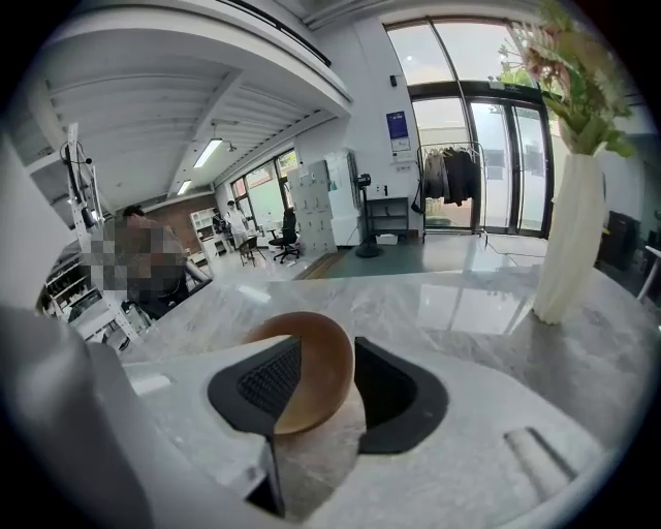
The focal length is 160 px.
| more remote of the spot at pixel (x=354, y=312) and the spot at pixel (x=410, y=254) | The spot at pixel (x=410, y=254). |
| the spot at pixel (x=281, y=254) depth from viewpoint | 360 cm. |
| depth to the spot at pixel (x=201, y=216) | 436 cm. |
| the spot at pixel (x=286, y=127) camera distance | 275 cm. |
